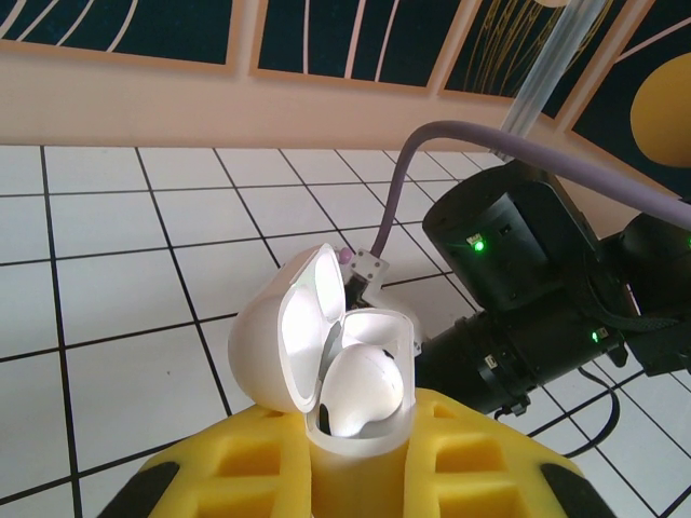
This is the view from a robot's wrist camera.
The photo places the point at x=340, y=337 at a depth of 106 millimeters.
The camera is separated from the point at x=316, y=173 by 625 millimeters.
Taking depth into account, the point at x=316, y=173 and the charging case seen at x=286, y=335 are 567 millimeters apart.
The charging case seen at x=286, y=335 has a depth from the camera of 77 millimeters.
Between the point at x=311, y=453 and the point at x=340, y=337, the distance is 36 millimeters.
